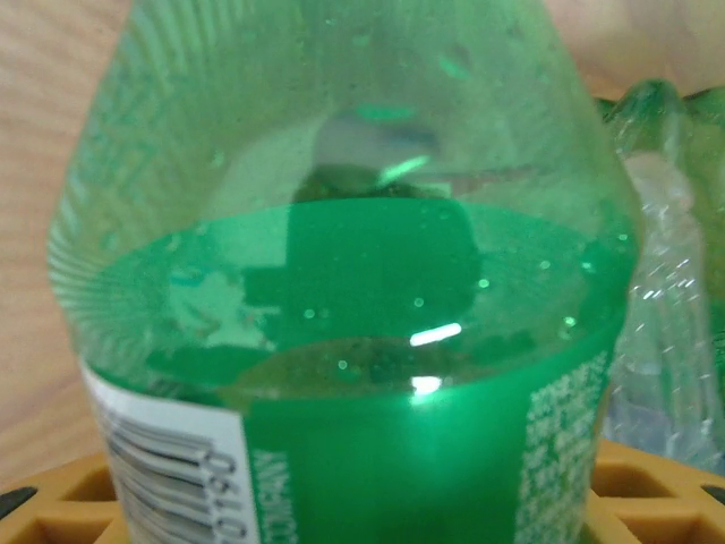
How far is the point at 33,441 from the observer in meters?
0.210

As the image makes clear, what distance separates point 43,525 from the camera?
0.057 metres

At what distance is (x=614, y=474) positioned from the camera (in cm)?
7.0

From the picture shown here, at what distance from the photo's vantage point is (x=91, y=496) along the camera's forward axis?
6.7 cm

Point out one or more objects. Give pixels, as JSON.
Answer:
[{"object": "green bottle", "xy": [351, 283]}]

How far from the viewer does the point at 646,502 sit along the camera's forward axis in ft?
0.191

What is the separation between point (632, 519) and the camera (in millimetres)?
58

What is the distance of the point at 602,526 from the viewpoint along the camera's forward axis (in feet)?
0.177
